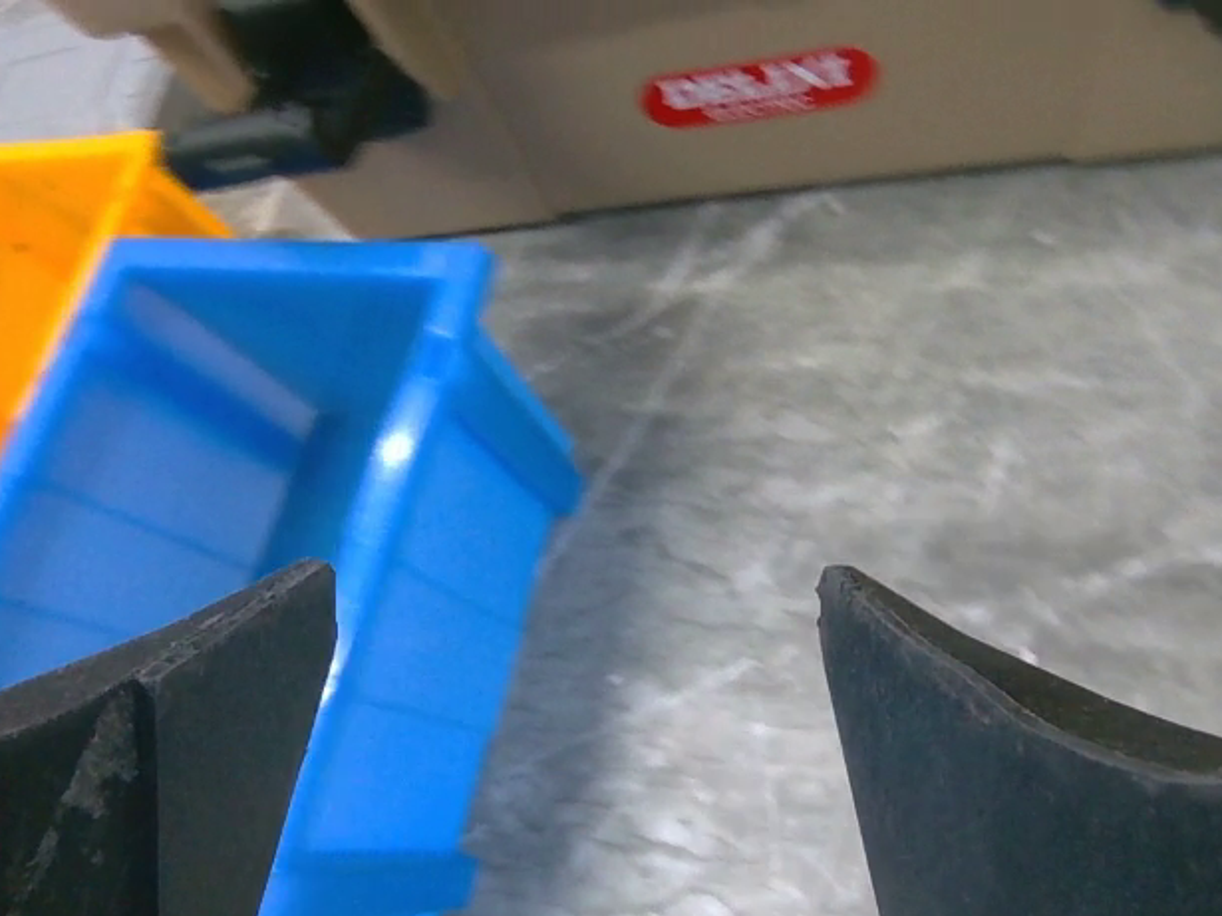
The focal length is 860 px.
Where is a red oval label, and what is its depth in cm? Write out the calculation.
Position in the image: (815, 80)
Edges: (643, 108), (879, 70)
Size in the image = √((879 - 643)² + (108 - 70)²) = 239 px
Real size ≈ 7.9 cm
Distance from the camera = focal length × real size / size in the image = 860 × 7.9 / 239 = 28.4 cm
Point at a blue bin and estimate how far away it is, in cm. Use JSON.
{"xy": [283, 418], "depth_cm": 36.4}
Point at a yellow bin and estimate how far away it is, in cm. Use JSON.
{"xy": [48, 197], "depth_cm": 41.9}
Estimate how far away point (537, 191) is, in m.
0.353
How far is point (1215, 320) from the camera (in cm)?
27.8
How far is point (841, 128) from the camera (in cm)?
30.4
